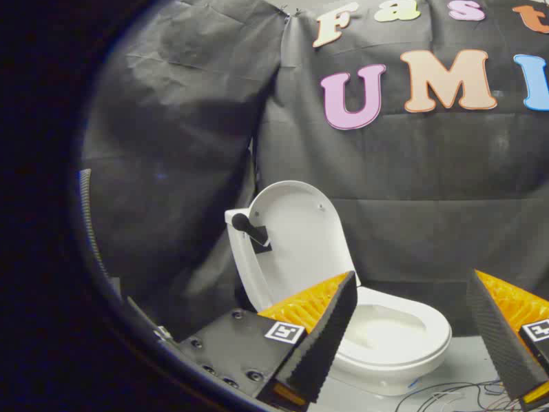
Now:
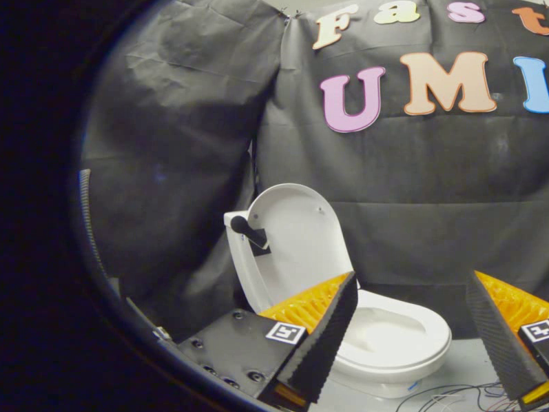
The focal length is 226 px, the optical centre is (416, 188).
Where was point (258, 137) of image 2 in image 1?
[259, 135]
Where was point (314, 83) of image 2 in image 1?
[314, 81]
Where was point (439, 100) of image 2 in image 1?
[440, 97]
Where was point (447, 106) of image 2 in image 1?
[447, 103]
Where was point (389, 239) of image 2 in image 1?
[390, 236]
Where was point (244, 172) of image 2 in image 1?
[245, 170]
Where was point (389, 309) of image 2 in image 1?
[389, 306]
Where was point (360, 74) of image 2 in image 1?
[361, 72]
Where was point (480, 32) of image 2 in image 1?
[481, 30]
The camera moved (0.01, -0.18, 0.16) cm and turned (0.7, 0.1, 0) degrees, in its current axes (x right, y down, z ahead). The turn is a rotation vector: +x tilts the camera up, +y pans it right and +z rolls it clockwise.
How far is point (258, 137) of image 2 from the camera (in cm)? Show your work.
In image 1: (259, 135)
Lens distortion: too large to triangulate
Depth by eye ~ 85.4 cm
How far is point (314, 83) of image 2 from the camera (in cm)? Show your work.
In image 1: (314, 81)
Lens distortion: too large to triangulate
Depth by eye ~ 84.4 cm
